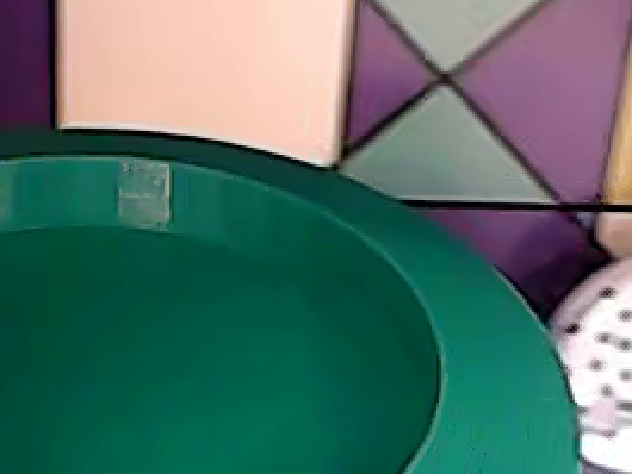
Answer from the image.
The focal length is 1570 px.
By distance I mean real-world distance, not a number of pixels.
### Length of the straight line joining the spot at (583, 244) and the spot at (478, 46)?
I'd say 5.8 cm.

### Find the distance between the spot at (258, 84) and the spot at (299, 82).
That's roughly 0.9 cm.

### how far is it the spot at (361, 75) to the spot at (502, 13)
Somewhere around 3.4 cm.

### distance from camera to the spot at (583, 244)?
It's roughly 37.6 cm from the lens.

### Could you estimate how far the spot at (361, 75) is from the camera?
The camera is 34.9 cm from the spot at (361, 75).

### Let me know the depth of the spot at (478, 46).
About 35.0 cm from the camera.

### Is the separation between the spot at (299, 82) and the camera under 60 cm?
Yes

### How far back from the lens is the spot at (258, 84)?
Approximately 34.7 cm.

